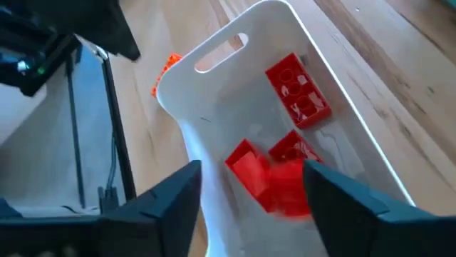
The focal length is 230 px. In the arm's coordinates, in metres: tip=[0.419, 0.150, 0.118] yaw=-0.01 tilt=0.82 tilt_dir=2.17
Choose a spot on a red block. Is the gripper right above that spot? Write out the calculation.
Red block: pixel (301, 97)
Spot straight below the gripper: (314, 182)
Offset right in the picture ≈ 0.001 m
Offset up in the picture ≈ 0.072 m
Picture right, in the arm's axes = (cos(yaw), sin(yaw)) = (cos(-0.01), sin(-0.01)) = (1.000, -0.010)
Picture up, in the arm's axes = (-sin(yaw), cos(yaw)) = (0.010, 1.000)
Move = offset right × picture right + offset up × picture up = 0.001 × (1.000, -0.010) + 0.072 × (0.010, 1.000) = (0.002, 0.072) m
Target = tip + move = (0.419, 0.150) + (0.002, 0.072) = (0.421, 0.222) m
Length of the move = √(0.002² + 0.072²) = 0.072 m
Lined up (within 0.02 m)? 0.072 ≥ 0.02, so no
